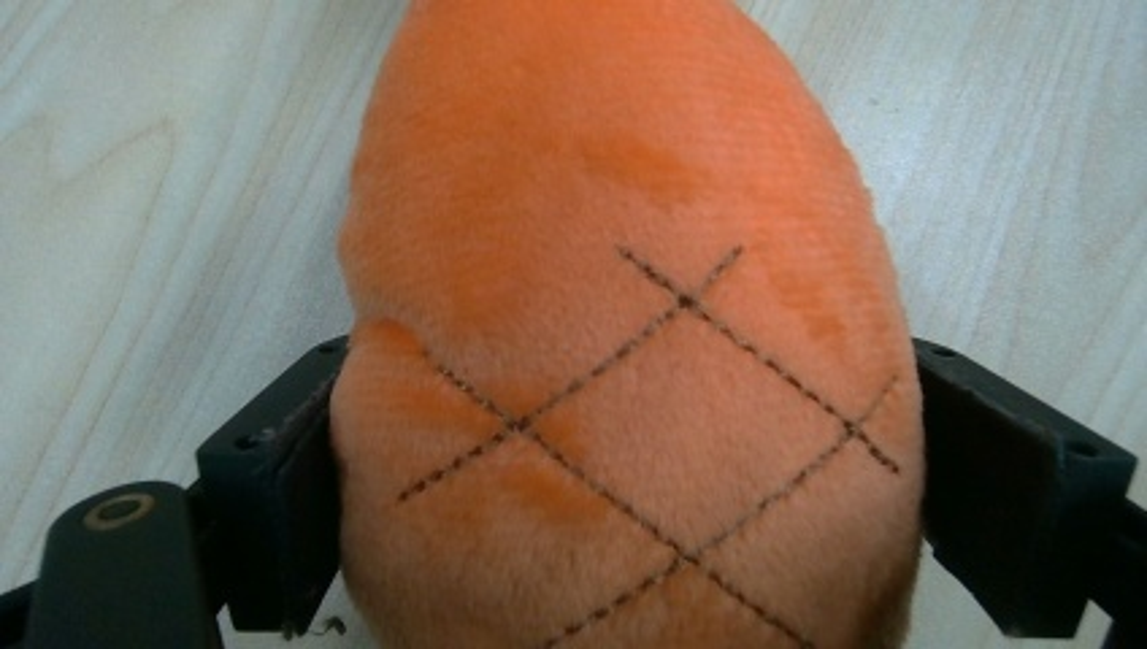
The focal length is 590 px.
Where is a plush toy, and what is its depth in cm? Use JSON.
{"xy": [623, 336], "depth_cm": 5.4}
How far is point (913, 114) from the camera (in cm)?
11.4
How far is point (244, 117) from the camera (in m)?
0.110
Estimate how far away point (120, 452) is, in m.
0.105
